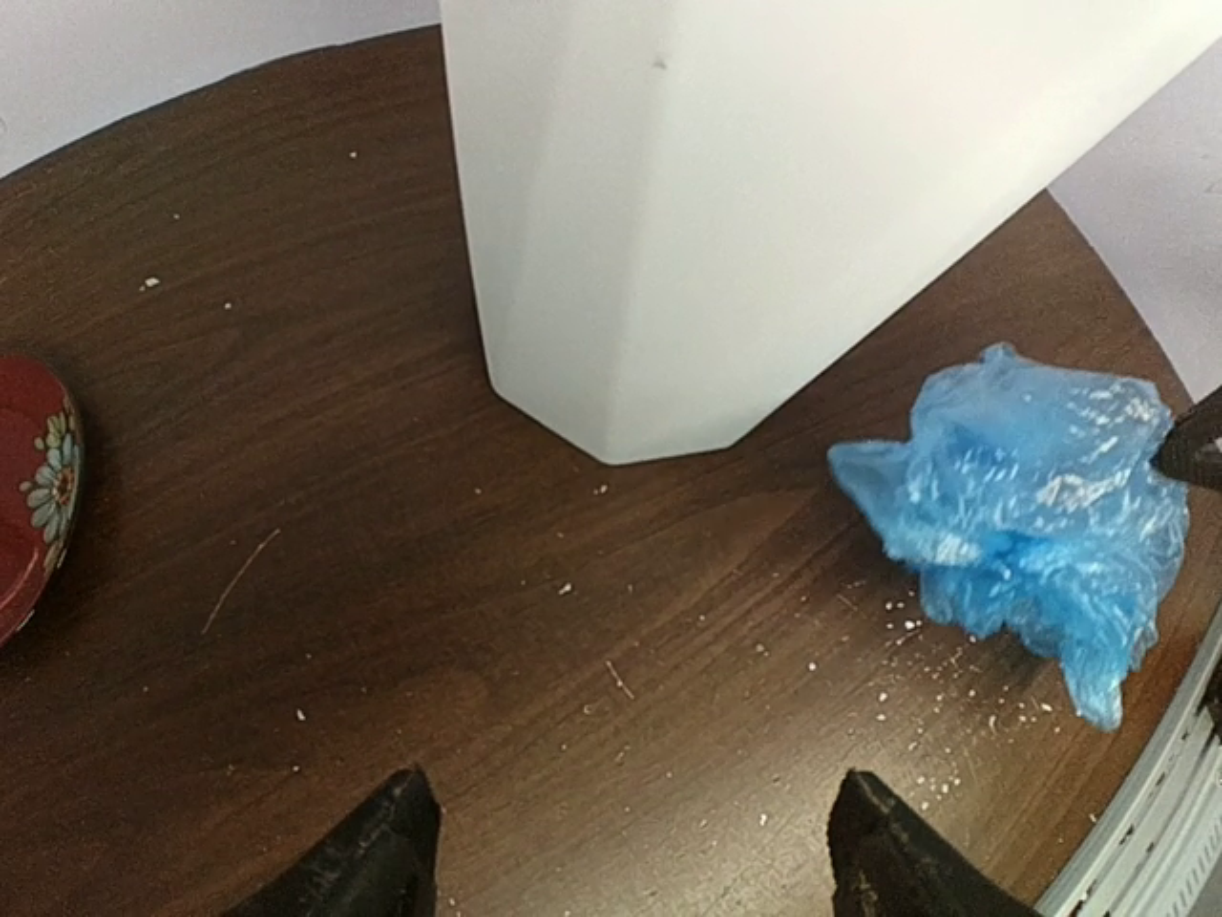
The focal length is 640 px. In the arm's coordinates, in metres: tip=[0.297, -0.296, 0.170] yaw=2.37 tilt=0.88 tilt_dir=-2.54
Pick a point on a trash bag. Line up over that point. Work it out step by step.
Trash bag: at (1028, 507)
Going straight down, the gripper lands at: (541, 775)
Error right in the image ≈ 0.162 m
Error up in the image ≈ 0.087 m
Image right, in the arm's axes = (cos(yaw), sin(yaw)) = (cos(2.37), sin(2.37)) = (-0.717, 0.697)
Image up, in the arm's axes = (-sin(yaw), cos(yaw)) = (-0.697, -0.717)
Move = error right × image right + error up × image up = 0.162 × (-0.717, 0.697) + 0.087 × (-0.697, -0.717) = (-0.177, 0.051) m
Goal = tip + move = (0.297, -0.296) + (-0.177, 0.051) = (0.120, -0.245) m
Length of the move = √((-0.177)² + 0.051²) = 0.184 m
Lined up before moving (within 0.02 m)? 0.184 ≥ 0.02, so no
